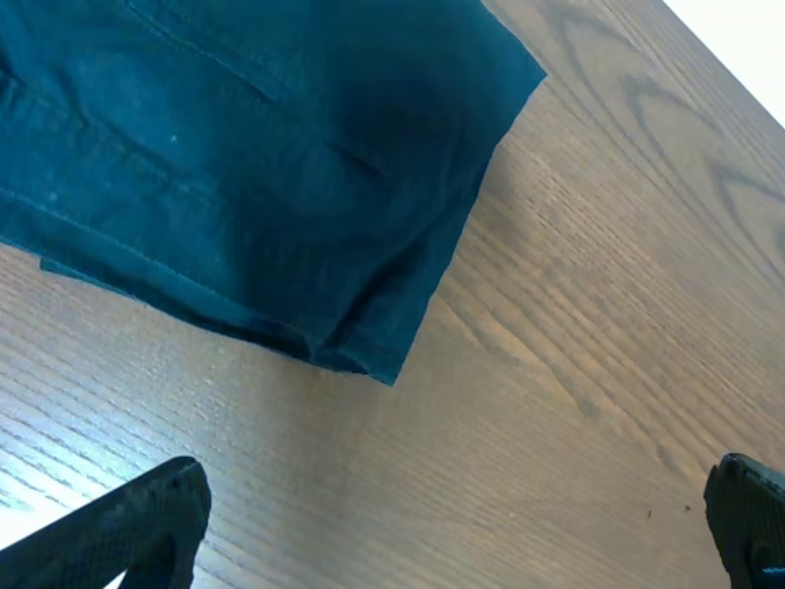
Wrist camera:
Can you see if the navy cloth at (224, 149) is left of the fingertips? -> Yep.
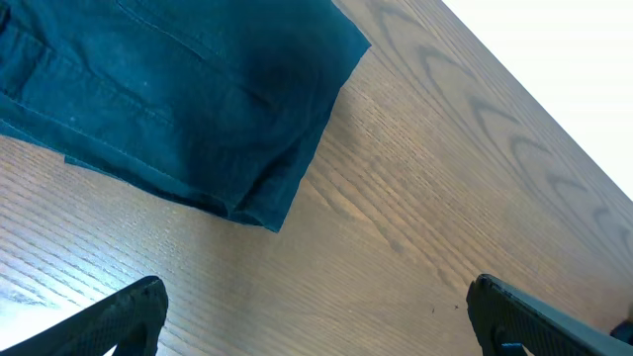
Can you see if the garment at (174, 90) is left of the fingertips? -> Yep.
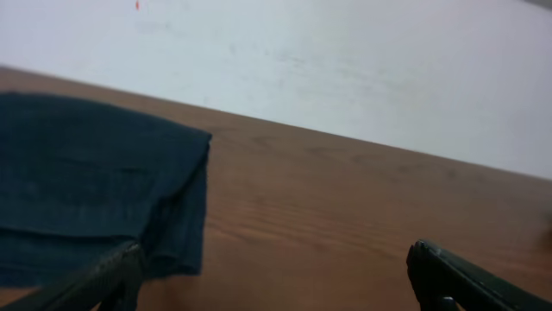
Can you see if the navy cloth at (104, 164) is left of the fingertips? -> Yep.
